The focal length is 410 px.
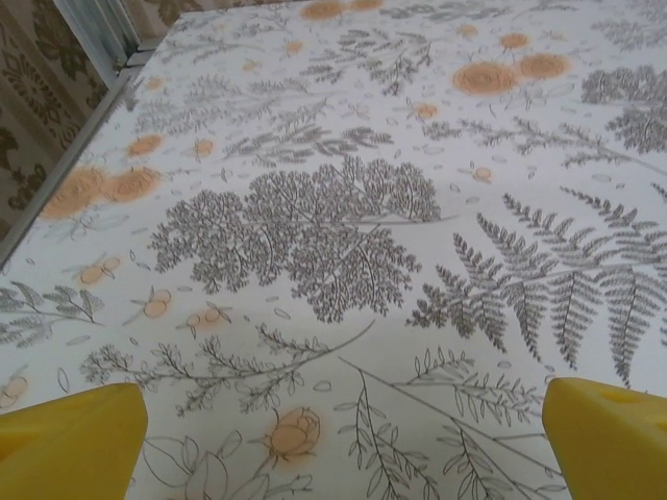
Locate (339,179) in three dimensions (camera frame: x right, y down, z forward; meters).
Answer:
(0.001, -0.041, 0.233)

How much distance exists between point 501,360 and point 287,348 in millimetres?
88

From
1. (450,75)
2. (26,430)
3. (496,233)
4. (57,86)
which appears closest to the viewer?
(26,430)

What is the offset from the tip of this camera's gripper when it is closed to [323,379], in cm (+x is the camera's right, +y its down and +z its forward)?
(-0.7, 1.8, 7.1)

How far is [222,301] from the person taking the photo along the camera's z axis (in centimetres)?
19.4

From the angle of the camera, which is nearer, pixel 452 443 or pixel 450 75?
pixel 452 443

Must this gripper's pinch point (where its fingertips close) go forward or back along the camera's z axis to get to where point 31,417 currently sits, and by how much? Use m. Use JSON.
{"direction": "back", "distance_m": 0.020}

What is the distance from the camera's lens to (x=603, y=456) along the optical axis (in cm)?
7.4

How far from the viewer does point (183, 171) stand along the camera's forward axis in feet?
0.841

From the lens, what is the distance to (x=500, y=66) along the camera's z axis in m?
0.281

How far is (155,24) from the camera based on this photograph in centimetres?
41.8

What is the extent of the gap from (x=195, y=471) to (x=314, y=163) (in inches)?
6.68

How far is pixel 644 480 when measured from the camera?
0.065 meters

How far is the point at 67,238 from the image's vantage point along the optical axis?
23.4 cm

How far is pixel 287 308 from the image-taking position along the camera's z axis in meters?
0.187

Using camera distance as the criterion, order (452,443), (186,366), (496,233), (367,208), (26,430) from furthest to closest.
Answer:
(367,208), (496,233), (186,366), (452,443), (26,430)

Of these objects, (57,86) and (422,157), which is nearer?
(422,157)

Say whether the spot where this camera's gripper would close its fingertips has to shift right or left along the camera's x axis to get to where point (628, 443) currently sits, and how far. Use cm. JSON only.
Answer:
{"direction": "right", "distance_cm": 4.7}

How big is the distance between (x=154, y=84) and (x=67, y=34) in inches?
5.41

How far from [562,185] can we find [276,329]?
6.37 inches

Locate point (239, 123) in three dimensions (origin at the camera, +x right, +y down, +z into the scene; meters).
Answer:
(-0.068, -0.088, 0.280)

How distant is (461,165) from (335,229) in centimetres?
8.2

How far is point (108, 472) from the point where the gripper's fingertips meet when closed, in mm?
51

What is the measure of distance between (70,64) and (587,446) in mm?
481

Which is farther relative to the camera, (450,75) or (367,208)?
(450,75)

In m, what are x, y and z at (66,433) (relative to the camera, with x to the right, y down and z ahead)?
(-0.046, 0.031, 0.069)

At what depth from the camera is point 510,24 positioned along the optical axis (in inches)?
12.36
